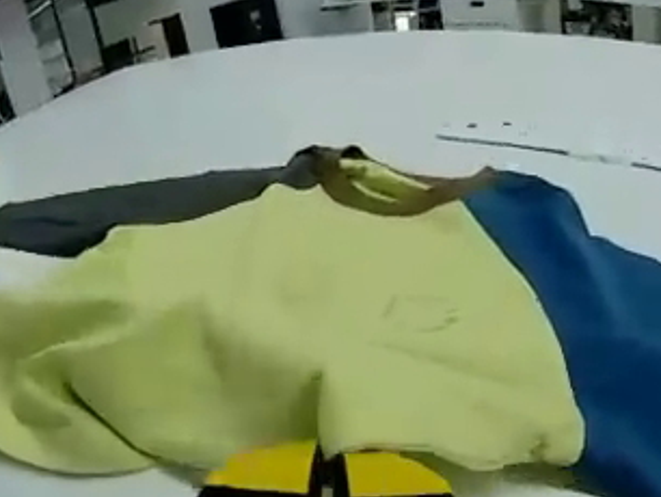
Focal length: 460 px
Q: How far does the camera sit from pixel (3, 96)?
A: Around 439.4 centimetres
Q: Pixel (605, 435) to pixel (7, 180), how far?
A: Around 78.9 centimetres
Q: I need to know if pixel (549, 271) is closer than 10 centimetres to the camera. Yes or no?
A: No
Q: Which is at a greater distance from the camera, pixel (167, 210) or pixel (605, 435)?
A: Pixel (167, 210)
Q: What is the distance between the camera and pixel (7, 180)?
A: Around 59.2 centimetres
